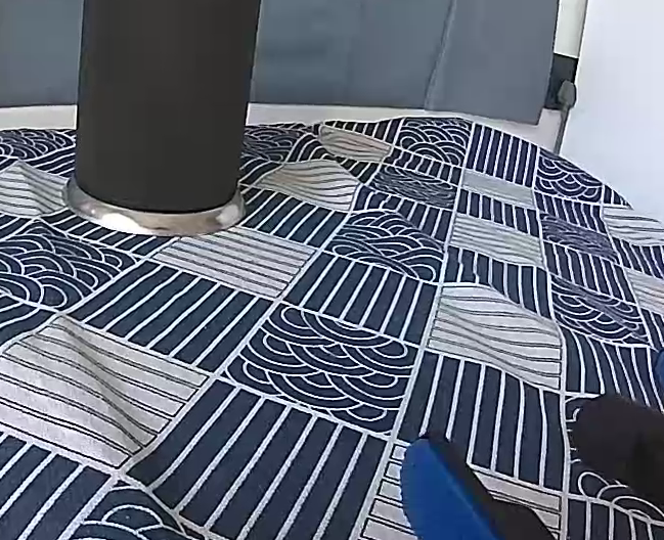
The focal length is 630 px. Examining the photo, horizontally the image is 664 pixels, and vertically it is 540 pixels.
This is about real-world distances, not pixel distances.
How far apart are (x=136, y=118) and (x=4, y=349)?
0.162m

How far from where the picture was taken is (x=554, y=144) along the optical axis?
1.011 m

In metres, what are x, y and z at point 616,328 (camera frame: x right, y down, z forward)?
(0.184, 0.036, 0.372)

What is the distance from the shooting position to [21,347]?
0.230 m

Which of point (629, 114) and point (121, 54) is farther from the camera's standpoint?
point (629, 114)

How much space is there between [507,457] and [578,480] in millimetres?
34

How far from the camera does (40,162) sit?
42.4cm

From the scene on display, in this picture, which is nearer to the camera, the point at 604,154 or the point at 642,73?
the point at 642,73

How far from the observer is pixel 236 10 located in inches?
13.11

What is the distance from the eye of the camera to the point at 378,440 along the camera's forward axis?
239mm

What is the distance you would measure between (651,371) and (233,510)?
26.7cm

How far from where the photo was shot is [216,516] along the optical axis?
186mm

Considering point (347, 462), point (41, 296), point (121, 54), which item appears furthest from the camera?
point (121, 54)

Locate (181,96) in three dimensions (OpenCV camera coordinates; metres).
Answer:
(-0.081, -0.097, 0.335)

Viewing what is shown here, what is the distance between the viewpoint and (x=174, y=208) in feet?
1.187

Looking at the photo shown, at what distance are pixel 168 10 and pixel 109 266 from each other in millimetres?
141

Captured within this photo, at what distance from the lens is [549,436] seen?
264mm

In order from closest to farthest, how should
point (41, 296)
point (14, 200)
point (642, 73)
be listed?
point (41, 296), point (14, 200), point (642, 73)

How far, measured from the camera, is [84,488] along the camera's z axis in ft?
0.576

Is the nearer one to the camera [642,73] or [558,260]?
[558,260]

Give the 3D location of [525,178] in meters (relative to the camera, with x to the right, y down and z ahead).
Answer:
(0.207, -0.092, 0.639)

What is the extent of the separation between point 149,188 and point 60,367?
0.153 m

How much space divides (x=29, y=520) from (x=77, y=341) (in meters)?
0.098
